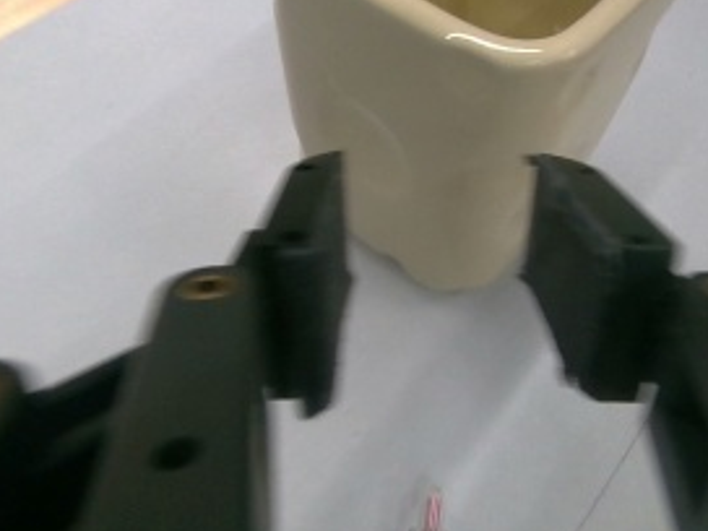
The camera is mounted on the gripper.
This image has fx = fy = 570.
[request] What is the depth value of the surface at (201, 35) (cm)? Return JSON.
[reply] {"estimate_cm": 25.7}
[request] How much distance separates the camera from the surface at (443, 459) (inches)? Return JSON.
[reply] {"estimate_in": 6.6}
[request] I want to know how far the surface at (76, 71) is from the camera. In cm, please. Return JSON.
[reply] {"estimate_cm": 24.8}
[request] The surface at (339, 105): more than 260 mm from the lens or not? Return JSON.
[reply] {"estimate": false}
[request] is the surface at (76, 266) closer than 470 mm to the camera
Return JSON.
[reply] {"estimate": true}
